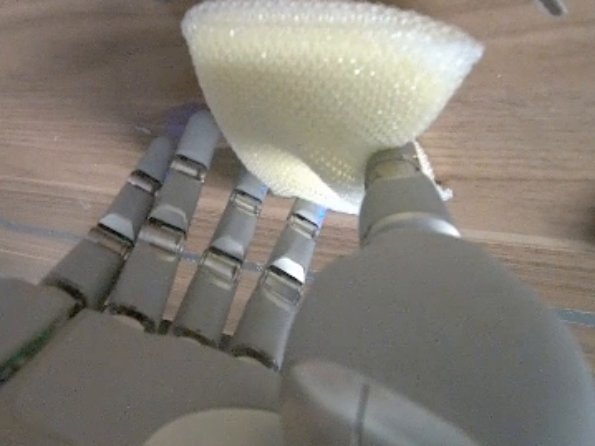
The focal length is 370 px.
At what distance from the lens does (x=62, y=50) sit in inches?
5.55

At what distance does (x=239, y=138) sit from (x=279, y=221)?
10.3cm

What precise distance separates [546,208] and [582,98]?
2.22 inches

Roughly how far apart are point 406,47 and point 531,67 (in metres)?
0.06

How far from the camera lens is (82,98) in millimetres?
162

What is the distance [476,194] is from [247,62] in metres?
0.12

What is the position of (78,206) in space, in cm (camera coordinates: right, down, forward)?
(-17.1, -1.3, 26.0)

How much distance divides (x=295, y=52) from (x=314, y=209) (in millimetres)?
64

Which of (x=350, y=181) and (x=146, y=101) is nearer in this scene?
(x=350, y=181)

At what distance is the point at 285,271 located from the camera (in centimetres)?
13.3

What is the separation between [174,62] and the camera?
140mm

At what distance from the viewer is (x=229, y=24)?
95mm

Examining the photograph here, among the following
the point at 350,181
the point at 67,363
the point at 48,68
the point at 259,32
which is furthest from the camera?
the point at 48,68

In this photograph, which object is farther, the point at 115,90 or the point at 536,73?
the point at 115,90

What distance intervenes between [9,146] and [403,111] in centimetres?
23.3

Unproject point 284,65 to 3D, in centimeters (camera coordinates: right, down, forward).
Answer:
(-0.4, -3.7, 9.9)

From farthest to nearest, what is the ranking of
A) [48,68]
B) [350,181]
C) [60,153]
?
1. [60,153]
2. [48,68]
3. [350,181]

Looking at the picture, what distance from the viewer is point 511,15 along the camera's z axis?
11.7cm

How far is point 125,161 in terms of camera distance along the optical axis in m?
0.20

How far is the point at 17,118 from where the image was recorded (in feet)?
0.59

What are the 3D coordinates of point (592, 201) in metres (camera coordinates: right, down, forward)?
(0.112, -0.007, 0.174)

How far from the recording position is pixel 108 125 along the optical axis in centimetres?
17.5
